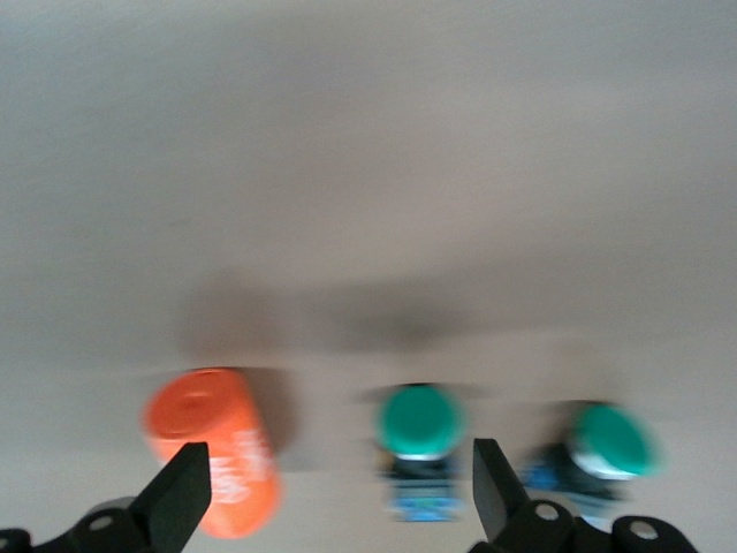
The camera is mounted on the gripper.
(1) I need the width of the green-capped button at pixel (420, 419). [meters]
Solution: About 0.041 meters across.
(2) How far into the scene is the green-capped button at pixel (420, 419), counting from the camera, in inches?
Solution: I'd say 8.3 inches.
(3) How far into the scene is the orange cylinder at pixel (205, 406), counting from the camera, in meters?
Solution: Around 0.209 meters.
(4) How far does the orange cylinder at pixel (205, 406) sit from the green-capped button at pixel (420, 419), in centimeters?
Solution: Estimated: 10.2 centimeters.
